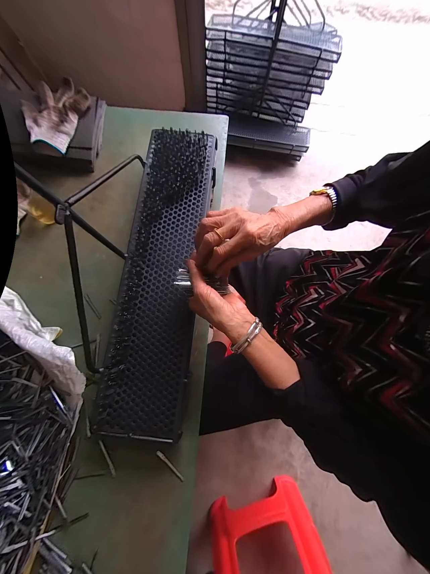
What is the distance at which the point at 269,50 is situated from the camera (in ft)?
2.914

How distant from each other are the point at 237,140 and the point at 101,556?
1.547 m

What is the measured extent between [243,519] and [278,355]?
88.9cm

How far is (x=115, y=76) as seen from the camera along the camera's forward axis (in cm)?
118.6

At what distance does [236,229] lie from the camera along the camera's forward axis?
26.9cm

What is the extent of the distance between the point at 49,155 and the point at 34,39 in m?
1.249

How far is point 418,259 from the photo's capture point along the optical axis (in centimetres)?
18.3

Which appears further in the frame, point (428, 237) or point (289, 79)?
point (289, 79)

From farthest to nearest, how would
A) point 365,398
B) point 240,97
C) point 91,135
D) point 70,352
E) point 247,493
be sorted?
point 240,97 > point 247,493 > point 91,135 > point 70,352 > point 365,398

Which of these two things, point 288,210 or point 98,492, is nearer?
point 288,210

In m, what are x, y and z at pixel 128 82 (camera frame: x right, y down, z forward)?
(-0.533, -1.259, 1.198)

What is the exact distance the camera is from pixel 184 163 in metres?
0.394

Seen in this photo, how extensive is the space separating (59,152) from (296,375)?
2.214ft

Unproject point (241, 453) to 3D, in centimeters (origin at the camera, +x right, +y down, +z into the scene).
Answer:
(12.2, 76.6, 89.4)

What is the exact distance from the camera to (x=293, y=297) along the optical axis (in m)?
0.402

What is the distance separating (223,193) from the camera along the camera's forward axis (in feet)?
3.729

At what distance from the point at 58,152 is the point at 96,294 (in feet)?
1.147

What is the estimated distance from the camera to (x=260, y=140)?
3.625ft

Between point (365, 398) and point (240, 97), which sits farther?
point (240, 97)

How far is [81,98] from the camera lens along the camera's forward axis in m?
0.460

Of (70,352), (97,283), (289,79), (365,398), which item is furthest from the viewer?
(289,79)

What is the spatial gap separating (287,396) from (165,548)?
0.370m

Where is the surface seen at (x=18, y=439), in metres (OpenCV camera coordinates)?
(-0.354, 0.275, 0.350)
